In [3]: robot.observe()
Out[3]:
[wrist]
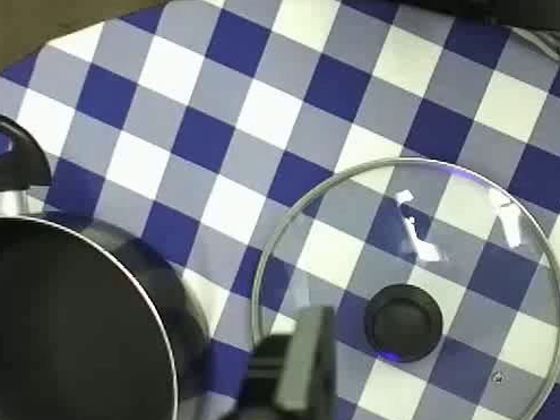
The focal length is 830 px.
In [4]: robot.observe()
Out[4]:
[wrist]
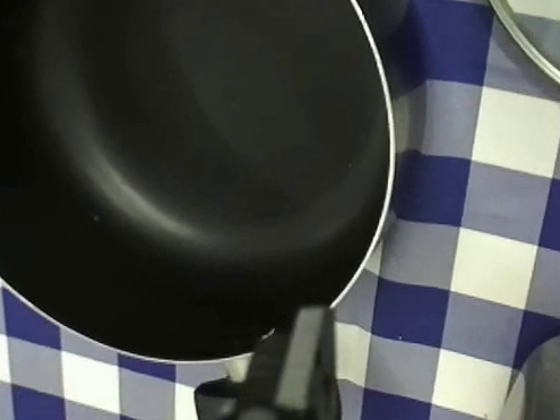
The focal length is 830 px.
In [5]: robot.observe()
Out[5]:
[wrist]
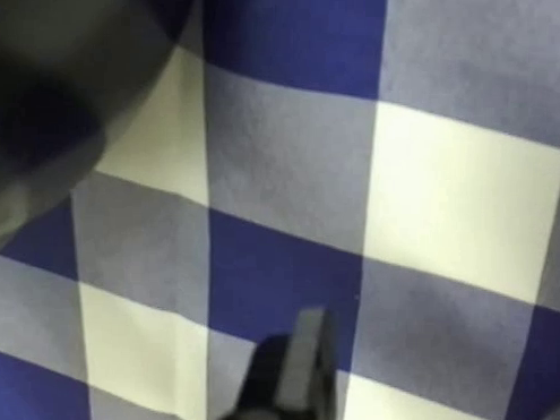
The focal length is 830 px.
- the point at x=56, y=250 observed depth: 251 millimeters
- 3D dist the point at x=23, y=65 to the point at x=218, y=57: 75 millimeters
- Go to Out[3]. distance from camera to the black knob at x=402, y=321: 568 millimeters
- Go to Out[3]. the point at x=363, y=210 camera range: 638 millimeters
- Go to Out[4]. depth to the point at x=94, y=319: 457 millimeters
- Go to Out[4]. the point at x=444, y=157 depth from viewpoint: 436 millimeters
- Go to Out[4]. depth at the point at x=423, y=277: 469 millimeters
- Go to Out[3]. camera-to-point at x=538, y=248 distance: 599 millimeters
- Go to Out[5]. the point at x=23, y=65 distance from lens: 124 millimeters
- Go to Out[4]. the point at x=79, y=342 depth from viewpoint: 598 millimeters
